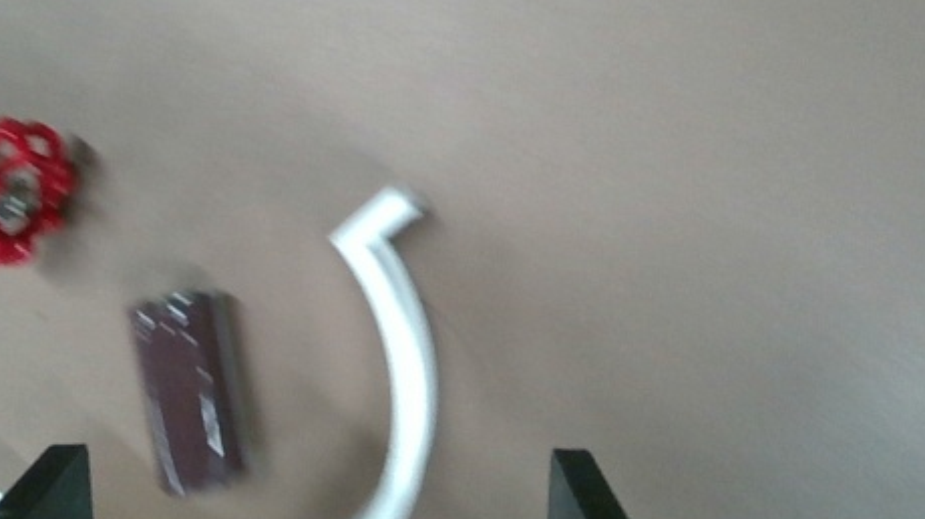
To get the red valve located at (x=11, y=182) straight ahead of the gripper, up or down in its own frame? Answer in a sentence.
To aim directly at the red valve located at (x=11, y=182), the end effector must shift, in its own frame, up.
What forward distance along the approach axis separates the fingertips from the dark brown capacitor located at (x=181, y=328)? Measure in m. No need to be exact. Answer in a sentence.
Along the gripper's pointing direction, the dark brown capacitor located at (x=181, y=328) lies ahead of the fingertips by 0.08 m.
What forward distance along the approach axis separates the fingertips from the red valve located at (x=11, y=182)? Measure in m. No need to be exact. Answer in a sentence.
Along the gripper's pointing direction, the red valve located at (x=11, y=182) lies ahead of the fingertips by 0.09 m.
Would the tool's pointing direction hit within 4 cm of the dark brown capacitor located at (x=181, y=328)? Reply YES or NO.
NO
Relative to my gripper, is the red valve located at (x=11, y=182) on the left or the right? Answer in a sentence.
Aligning the TCP with the red valve located at (x=11, y=182) requires a shift to the left.
